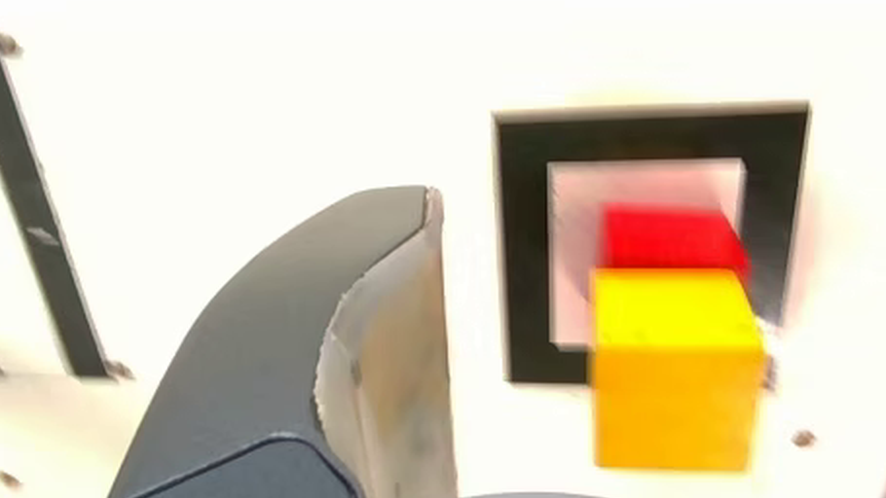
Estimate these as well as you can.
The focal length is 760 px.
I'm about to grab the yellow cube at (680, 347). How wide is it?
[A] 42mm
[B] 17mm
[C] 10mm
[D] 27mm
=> [A] 42mm
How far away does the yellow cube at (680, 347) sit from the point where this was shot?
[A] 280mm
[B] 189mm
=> [B] 189mm
